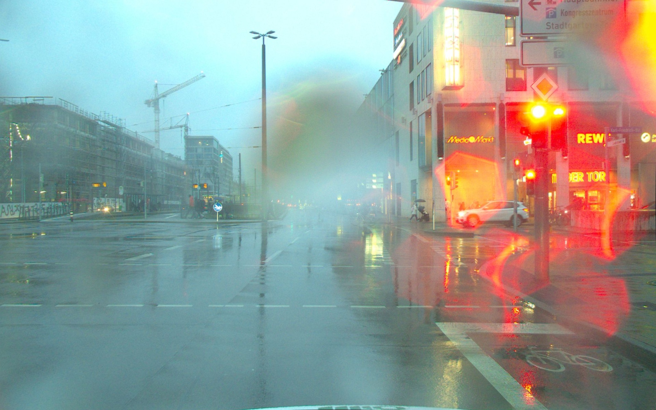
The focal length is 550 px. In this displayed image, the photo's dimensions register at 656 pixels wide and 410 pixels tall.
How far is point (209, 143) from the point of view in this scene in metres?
38.9

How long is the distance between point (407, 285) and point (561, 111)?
21552 mm

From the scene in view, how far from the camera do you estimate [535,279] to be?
10832 mm

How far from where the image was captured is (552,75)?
10.7 meters

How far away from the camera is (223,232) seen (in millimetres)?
39372

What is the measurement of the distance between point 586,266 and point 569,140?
3619cm

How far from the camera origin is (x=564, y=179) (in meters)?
45.3

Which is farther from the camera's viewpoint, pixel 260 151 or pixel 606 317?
pixel 260 151

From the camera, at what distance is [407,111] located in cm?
5602

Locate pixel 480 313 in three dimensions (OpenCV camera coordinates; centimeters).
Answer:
(208, 151, 779)

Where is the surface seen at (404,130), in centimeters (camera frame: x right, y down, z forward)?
(723, -701, 5653)

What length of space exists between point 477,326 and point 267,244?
33.6 meters

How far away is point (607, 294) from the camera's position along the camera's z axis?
8.97 m

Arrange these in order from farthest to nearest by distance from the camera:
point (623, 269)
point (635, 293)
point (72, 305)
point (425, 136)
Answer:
point (425, 136)
point (623, 269)
point (635, 293)
point (72, 305)

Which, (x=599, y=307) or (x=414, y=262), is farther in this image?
(x=414, y=262)

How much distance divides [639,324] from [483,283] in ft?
14.3

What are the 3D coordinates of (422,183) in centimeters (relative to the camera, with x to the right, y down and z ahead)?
(823, -157, 5113)

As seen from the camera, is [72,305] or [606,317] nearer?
[606,317]

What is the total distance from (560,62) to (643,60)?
4.84 ft

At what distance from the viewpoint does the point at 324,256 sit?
56.7 meters

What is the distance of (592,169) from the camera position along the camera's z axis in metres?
50.8

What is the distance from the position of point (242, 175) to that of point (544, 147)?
27.0 meters

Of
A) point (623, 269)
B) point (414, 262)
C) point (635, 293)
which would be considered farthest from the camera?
point (414, 262)
